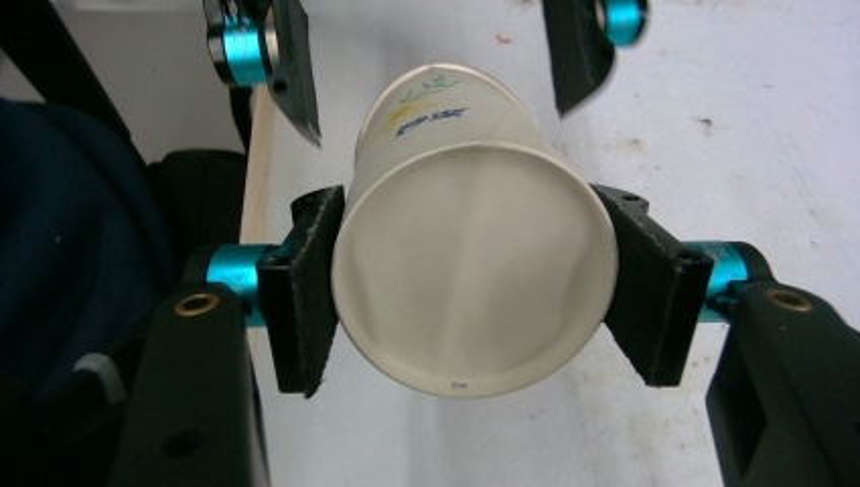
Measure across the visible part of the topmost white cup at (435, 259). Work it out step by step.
Real span ≈ 5.3 cm
Edge pixels: (347, 332), (559, 157)
Span in pixels = √((559 - 347)² + (332 - 157)²) = 275 px
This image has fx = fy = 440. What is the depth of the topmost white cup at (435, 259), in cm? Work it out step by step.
Distance = focal length × real span / span in pixels = 440 × 5.3 / 275 = 8.5 cm
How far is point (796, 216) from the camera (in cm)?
23.7
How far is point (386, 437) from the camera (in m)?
0.18
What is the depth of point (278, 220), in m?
0.23
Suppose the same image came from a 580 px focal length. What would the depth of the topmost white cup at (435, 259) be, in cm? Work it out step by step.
Distance = focal length × real span / span in pixels = 580 × 5.3 / 275 = 11.2 cm
